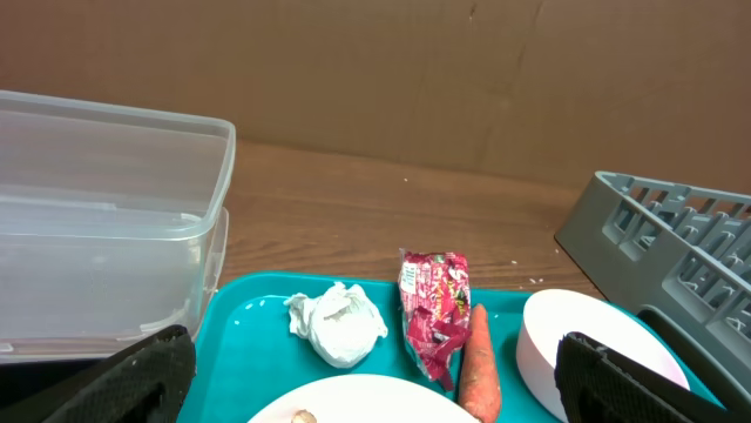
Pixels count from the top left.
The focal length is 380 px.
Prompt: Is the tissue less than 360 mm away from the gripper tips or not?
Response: Yep.

